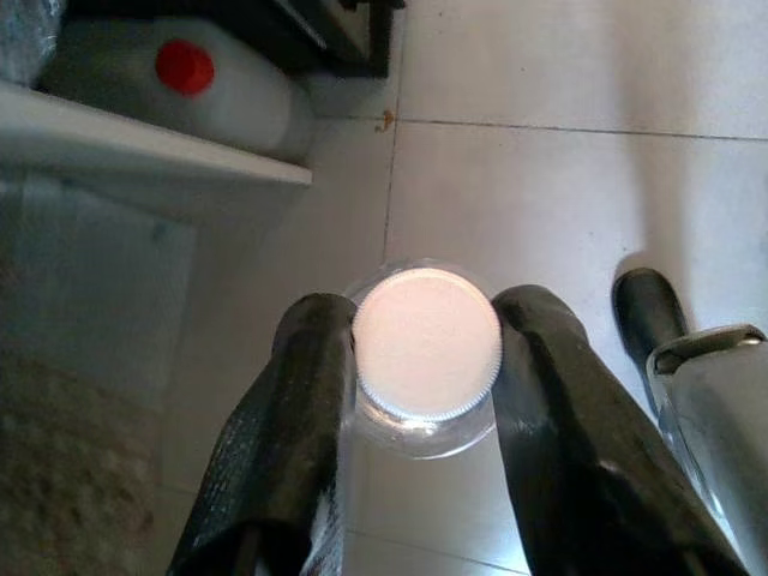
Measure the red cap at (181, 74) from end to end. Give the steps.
True size ≈ 4.6 cm
Edge pixels: (173, 91), (196, 44)
Size in pixels = sqrt((196 - 173)^2 + (91 - 44)^2) = 52 px
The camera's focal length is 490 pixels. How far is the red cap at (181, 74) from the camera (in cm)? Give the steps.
Depth = focal length * true size / size in pixels = 490 * 4.6 / 52 = 43.3 cm
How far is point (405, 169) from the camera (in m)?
0.607
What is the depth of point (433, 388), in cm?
8.9
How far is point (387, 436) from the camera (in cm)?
10.1
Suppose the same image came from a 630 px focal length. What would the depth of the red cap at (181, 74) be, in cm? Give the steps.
Depth = focal length * true size / size in pixels = 630 * 4.6 / 52 = 55.7 cm
